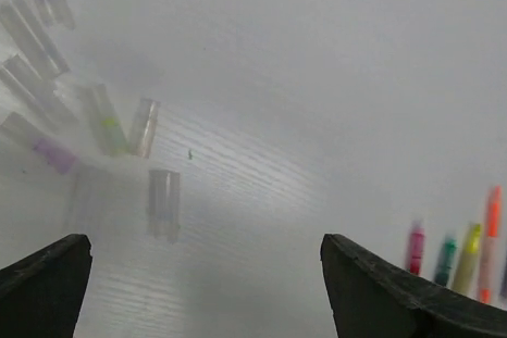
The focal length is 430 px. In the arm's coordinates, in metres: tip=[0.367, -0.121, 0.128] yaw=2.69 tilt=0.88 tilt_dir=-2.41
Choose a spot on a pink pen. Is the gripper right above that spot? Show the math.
Pink pen: at (416, 249)
Where the gripper would land: (137, 209)
Offset right in the image ≈ 0.221 m
Offset up in the image ≈ -0.045 m
Image right, in the arm's axes = (cos(yaw), sin(yaw)) = (cos(2.69), sin(2.69)) = (-0.900, 0.436)
Image up, in the arm's axes = (-sin(yaw), cos(yaw)) = (-0.436, -0.900)
Move = offset right × image right + offset up × image up = 0.221 × (-0.900, 0.436) + (-0.045) × (-0.436, -0.900) = (-0.179, 0.137) m
Goal = tip + move = (0.367, -0.121) + (-0.179, 0.137) = (0.188, 0.016) m
Distance to move = √((-0.179)² + 0.137²) = 0.225 m
Lined up (within 0.02 m)? 0.225 ≥ 0.02, so no
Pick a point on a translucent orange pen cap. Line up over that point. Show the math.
Translucent orange pen cap: at (495, 196)
Where the gripper would land: (137, 209)
Offset right in the image ≈ 0.311 m
Offset up in the image ≈ -0.006 m (measured in the arm's xy plane; from this camera angle, the point appears above the landing spot)
Image right, in the arm's axes = (cos(yaw), sin(yaw)) = (cos(2.69), sin(2.69)) = (-0.900, 0.436)
Image up, in the arm's axes = (-sin(yaw), cos(yaw)) = (-0.436, -0.900)
Move = offset right × image right + offset up × image up = 0.311 × (-0.900, 0.436) + (-0.006) × (-0.436, -0.900) = (-0.277, 0.141) m
Goal = tip + move = (0.367, -0.121) + (-0.277, 0.141) = (0.090, 0.020) m
Distance to move = √((-0.277)² + 0.141²) = 0.311 m
Already lined up (within 0.02 m)? 0.311 ≥ 0.02, so no
